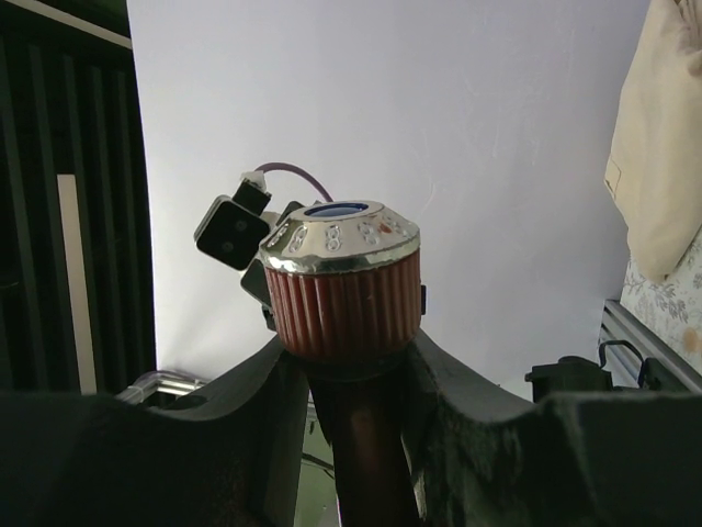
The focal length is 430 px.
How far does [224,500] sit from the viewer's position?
0.065m

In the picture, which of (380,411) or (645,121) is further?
(645,121)

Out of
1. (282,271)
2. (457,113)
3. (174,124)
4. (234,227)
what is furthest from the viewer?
(174,124)

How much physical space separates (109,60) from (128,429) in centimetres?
252.0

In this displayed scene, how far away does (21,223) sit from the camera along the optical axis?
1761 millimetres

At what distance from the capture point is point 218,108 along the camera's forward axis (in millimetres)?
813

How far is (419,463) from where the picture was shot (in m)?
0.102

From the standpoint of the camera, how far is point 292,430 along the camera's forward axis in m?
0.111

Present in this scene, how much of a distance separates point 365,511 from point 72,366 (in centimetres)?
248.9

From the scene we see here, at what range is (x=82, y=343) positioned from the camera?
2.176 m

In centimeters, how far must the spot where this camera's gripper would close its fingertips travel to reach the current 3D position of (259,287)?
14.1

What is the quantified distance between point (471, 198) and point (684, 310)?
0.358 metres

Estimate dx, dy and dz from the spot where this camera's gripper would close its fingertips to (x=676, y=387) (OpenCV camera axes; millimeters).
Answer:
(353, 111, 316)

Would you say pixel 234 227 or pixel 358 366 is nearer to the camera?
pixel 358 366

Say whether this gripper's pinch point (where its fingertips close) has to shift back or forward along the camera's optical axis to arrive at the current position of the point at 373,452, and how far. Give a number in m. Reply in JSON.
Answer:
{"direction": "back", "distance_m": 0.044}

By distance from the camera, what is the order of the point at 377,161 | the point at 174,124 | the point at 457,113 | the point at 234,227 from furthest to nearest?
the point at 174,124 → the point at 377,161 → the point at 457,113 → the point at 234,227

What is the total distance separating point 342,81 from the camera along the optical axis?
2.447 feet

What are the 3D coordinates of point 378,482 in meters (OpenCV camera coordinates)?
(0.006, 0.052, 0.103)

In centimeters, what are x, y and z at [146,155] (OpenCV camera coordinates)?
(-42.9, -23.3, 87.7)

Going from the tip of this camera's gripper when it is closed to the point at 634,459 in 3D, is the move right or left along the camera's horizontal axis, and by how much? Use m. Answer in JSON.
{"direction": "right", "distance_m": 0.021}

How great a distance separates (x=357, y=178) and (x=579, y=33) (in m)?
0.412

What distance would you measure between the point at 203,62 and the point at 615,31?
694 mm

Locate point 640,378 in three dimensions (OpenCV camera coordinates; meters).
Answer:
(0.368, 0.141, 0.548)

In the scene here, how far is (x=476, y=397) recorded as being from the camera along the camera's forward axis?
0.075 metres

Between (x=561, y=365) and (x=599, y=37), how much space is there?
0.503 meters

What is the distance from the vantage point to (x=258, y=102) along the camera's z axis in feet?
2.598

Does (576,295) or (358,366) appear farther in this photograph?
(576,295)
